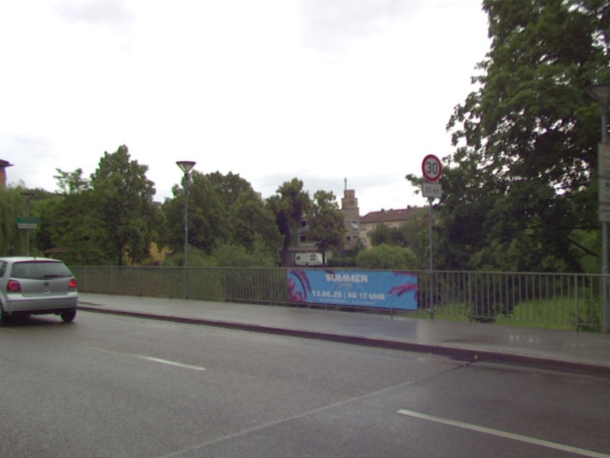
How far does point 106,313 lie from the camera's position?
50.3ft

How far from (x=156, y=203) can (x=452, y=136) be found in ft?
158

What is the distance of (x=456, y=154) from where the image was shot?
78.2 ft

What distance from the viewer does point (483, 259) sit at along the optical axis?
23784mm

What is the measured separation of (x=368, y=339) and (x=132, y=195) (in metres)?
51.5

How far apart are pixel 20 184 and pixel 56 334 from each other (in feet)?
152

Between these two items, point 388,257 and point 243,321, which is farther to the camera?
point 388,257

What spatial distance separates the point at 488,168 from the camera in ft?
67.1

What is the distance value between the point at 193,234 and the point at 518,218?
54.8 metres

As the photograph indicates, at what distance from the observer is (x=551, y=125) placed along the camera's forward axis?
17.9 m

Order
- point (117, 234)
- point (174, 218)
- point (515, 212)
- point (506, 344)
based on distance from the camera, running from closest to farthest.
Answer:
point (506, 344), point (515, 212), point (117, 234), point (174, 218)

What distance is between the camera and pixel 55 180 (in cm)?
5487

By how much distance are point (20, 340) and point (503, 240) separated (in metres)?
12.7

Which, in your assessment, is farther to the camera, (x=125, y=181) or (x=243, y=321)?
(x=125, y=181)

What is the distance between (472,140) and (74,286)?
622 inches

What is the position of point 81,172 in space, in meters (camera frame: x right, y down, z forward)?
(-21.31, -5.19, 55.58)

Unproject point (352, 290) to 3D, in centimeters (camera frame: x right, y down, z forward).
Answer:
(115, 144, 1357)

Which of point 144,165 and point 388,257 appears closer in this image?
point 144,165

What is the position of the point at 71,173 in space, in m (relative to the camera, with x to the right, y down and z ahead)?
(-21.92, -5.09, 54.94)

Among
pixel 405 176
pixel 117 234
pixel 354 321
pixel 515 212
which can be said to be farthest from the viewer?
pixel 117 234

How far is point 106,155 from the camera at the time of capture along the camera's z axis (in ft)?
206

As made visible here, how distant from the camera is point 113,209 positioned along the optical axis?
59708mm

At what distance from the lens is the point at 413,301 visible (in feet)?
40.8
